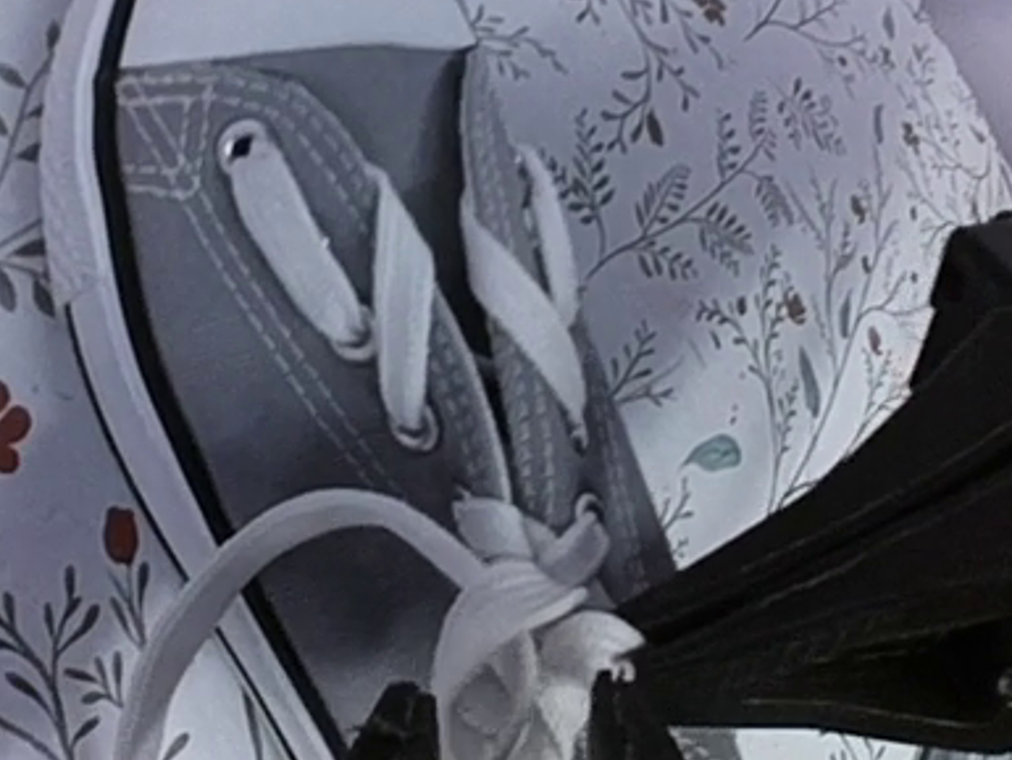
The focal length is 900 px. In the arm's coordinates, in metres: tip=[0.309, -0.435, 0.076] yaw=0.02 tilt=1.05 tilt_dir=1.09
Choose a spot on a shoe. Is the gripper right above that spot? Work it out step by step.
Shoe: pixel (314, 256)
Going straight down, the gripper lands at: (452, 711)
Offset right in the picture: about -0.015 m
Offset up in the picture: about 0.063 m
Picture right, in the arm's axes = (cos(yaw), sin(yaw)) = (cos(0.02), sin(0.02)) = (1.000, 0.020)
Picture up, in the arm's axes = (-sin(yaw), cos(yaw)) = (-0.020, 1.000)
Move = offset right * picture right + offset up * picture up = -0.015 * (1.000, 0.020) + 0.063 * (-0.020, 1.000) = (-0.016, 0.063) m
Goal = tip + move = (0.309, -0.435) + (-0.016, 0.063) = (0.293, -0.372) m
Distance to move = sqrt((-0.016)^2 + 0.063^2) = 0.065 m
Lined up (within 0.02 m)? 0.065 >= 0.02, so no
